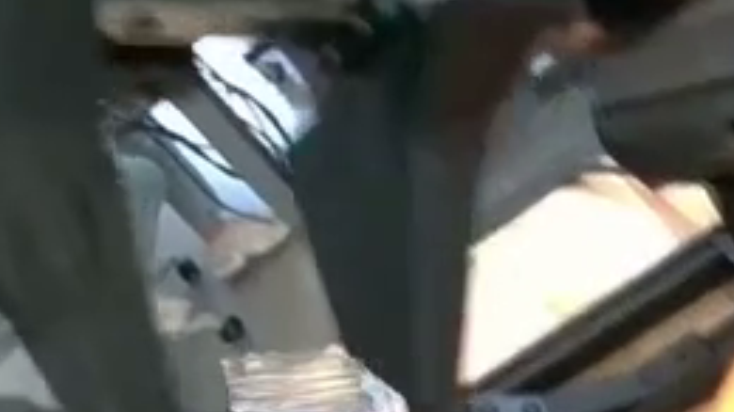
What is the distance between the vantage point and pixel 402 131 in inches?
5.70

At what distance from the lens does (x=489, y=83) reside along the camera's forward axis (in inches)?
5.77

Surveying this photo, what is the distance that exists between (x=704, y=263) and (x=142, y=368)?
0.381 meters

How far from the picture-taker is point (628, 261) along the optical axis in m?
0.500

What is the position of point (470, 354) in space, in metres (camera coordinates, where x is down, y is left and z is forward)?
(0.085, -0.058, 0.521)

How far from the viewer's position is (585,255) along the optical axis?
523 mm

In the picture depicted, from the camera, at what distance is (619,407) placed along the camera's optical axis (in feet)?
1.342

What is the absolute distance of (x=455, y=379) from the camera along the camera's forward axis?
0.453ft

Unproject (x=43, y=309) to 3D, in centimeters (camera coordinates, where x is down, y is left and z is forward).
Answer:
(1.3, 4.1, 11.3)

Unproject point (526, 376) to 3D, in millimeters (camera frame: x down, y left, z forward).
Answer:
(85, -79, 457)

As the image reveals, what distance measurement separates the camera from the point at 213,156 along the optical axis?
5.166ft

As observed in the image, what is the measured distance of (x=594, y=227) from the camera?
0.535 meters

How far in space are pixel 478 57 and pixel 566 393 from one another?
11.90 inches

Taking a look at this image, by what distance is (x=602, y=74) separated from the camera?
1.160 feet

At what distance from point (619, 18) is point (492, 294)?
37.3 centimetres
